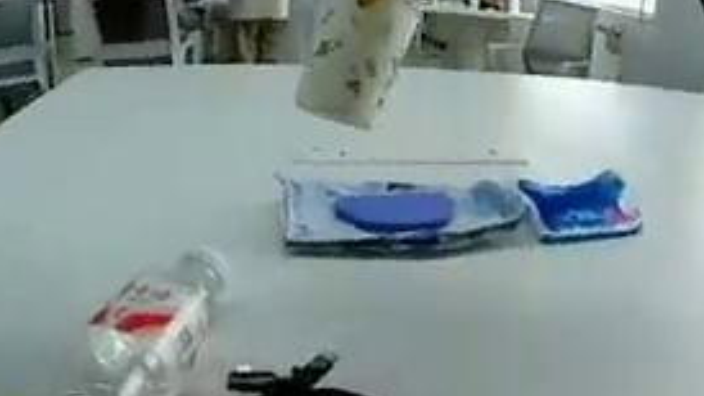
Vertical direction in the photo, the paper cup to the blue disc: down.
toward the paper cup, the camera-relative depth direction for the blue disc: closer
